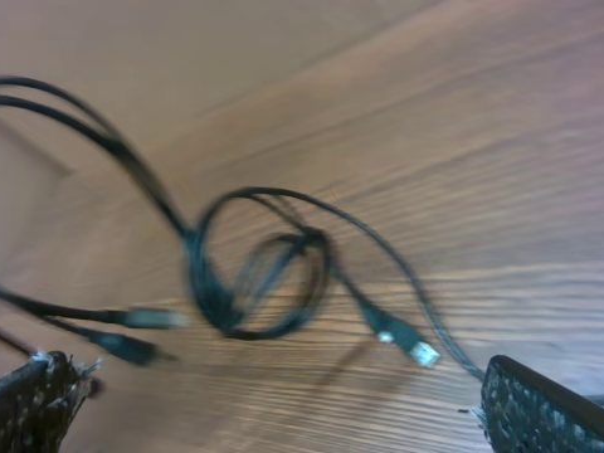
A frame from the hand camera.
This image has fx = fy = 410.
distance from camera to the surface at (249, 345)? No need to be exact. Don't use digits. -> three hundred seventy-six millimetres
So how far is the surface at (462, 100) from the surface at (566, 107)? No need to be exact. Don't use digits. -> ninety-two millimetres
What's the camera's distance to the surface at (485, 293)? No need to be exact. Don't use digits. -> two hundred eighty-seven millimetres
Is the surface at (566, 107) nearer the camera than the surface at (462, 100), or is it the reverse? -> the surface at (566, 107)
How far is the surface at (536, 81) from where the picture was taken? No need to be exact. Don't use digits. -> three hundred sixty-three millimetres
